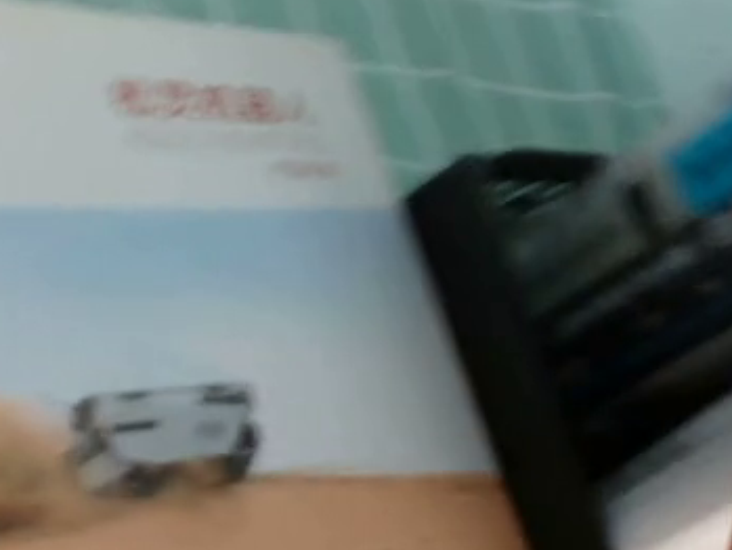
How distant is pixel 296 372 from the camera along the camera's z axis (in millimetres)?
348

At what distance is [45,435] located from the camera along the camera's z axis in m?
0.29

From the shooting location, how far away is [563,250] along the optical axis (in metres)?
0.39

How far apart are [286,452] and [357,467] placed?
2.3 centimetres

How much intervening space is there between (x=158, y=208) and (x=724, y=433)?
0.524 ft

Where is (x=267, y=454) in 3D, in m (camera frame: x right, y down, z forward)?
(-0.026, 0.047, 0.327)

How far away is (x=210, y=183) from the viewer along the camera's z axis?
362 millimetres

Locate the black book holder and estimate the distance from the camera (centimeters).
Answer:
(525, 420), 36.3 centimeters

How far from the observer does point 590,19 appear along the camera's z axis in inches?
21.16

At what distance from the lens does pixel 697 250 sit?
34.4cm

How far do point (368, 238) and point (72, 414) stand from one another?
0.405 feet

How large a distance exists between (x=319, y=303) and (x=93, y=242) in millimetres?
71

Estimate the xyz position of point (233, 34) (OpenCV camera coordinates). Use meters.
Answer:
(-0.040, -0.073, 0.392)

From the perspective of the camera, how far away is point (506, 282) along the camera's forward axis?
0.38 meters

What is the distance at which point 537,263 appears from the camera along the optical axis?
401 mm
